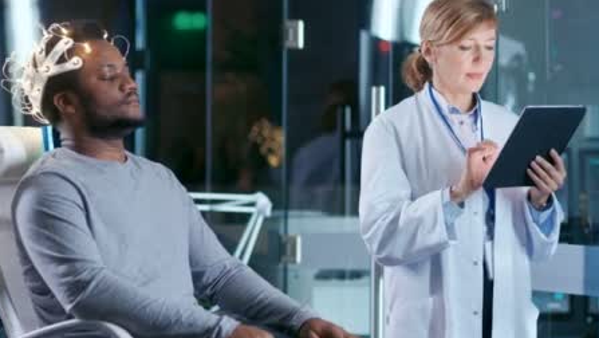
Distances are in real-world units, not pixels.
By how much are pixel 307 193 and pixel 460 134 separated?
8.13 feet

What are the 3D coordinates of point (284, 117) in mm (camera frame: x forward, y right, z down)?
(4908, -54, -189)

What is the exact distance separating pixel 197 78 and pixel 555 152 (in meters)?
3.48

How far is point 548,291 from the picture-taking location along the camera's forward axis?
12.0 feet

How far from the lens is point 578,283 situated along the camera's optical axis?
11.5 ft

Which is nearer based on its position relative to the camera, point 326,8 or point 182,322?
point 182,322

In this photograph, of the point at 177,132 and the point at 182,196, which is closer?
the point at 182,196

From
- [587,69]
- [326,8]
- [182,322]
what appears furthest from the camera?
[326,8]

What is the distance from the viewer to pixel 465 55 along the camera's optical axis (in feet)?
9.17

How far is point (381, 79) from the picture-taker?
16.3 feet

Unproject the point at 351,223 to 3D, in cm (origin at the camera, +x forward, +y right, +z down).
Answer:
(505, 20, 21)

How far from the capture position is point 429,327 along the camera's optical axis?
9.18 ft

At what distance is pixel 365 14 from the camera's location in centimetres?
507

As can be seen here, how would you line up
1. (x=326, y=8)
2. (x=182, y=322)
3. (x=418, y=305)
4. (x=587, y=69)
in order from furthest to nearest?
(x=326, y=8), (x=587, y=69), (x=418, y=305), (x=182, y=322)

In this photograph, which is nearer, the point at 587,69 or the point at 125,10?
the point at 587,69

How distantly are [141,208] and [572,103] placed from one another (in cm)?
160

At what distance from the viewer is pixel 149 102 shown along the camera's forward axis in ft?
18.5

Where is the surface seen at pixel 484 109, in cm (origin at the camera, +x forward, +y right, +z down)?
(291, 40, -13)

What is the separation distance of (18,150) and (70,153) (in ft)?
0.96

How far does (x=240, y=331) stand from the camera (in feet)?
7.80

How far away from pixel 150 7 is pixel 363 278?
1.49 metres

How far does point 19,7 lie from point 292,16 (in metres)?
1.03

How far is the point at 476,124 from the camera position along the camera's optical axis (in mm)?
2889
